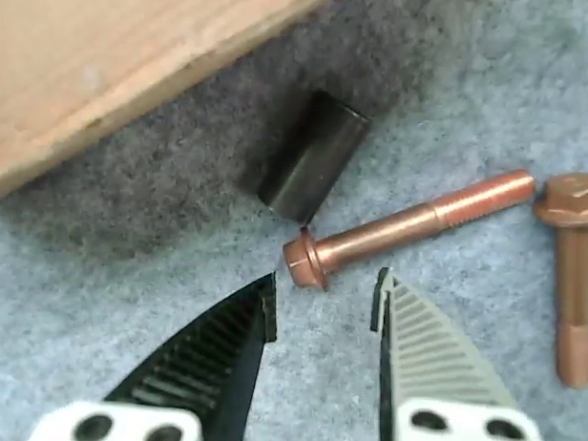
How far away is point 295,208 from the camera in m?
0.118

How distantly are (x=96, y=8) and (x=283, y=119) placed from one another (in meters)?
0.056

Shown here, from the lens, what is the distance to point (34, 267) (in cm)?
13.9

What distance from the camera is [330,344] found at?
0.480ft

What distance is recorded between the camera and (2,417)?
160 mm

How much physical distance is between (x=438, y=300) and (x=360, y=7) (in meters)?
0.091

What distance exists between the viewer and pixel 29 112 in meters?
0.122

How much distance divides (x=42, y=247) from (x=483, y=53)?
0.466 ft

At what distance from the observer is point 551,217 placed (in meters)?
0.121

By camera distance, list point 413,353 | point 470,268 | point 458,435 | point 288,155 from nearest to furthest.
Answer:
1. point 458,435
2. point 413,353
3. point 288,155
4. point 470,268

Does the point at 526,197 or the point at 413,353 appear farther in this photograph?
the point at 526,197

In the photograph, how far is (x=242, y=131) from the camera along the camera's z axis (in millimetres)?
124

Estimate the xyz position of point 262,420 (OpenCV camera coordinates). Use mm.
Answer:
(-11, 73, 158)

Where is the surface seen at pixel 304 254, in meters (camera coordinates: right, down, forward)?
(0.003, 0.010, 0.123)

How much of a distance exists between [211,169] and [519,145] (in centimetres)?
8.9

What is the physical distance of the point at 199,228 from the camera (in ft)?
0.441

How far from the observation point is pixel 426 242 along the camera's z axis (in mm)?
133

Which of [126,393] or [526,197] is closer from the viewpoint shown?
[126,393]

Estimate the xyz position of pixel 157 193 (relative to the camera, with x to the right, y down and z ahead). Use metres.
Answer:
(-0.042, -0.008, 0.131)

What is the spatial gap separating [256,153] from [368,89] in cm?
3.7

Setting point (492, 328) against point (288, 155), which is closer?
point (288, 155)

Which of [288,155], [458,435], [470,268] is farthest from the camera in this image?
[470,268]

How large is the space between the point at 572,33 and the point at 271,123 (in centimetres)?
8.3
